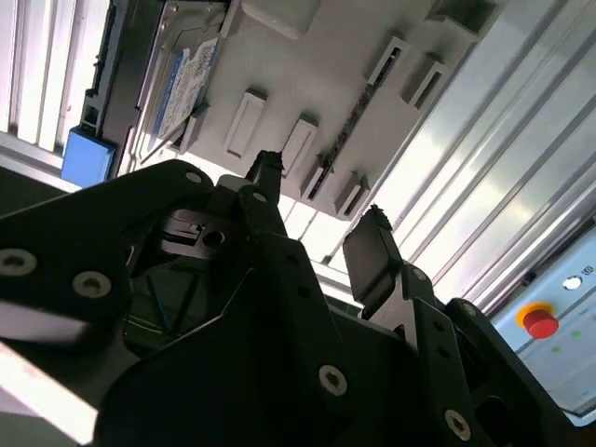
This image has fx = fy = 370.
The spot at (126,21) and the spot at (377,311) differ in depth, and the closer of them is the spot at (377,311).
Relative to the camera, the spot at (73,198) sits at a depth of 77 millimeters.
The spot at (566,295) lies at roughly 370 millimeters from the camera.
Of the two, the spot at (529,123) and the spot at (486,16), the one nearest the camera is the spot at (486,16).
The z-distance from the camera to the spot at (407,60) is 283 millimeters.
